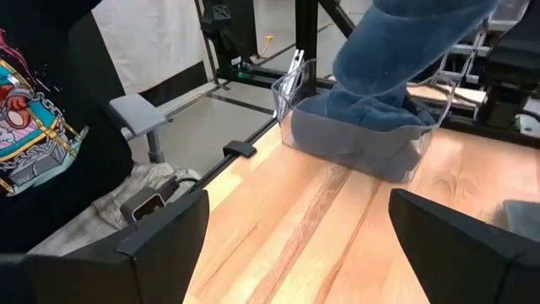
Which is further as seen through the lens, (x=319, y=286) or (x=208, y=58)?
(x=208, y=58)

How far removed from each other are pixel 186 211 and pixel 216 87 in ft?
10.16

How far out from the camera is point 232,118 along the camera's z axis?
242.0 cm

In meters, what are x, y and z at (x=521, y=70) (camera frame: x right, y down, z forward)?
(0.360, -0.122, 0.385)

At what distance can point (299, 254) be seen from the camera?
0.32 meters

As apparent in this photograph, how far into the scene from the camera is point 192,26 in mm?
2511

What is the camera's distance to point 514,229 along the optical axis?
0.29m

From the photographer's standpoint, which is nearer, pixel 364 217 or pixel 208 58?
pixel 364 217

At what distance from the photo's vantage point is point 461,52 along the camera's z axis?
180.8 centimetres

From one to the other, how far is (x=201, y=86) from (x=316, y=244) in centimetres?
280.2

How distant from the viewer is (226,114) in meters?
2.50

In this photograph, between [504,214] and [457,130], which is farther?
[457,130]

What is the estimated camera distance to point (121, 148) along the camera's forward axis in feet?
2.43

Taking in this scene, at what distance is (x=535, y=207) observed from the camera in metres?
0.31

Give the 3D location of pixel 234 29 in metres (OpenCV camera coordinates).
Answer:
(-0.095, -0.320, 0.689)

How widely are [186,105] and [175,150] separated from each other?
30.51 inches

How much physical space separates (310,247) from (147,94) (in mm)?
2457
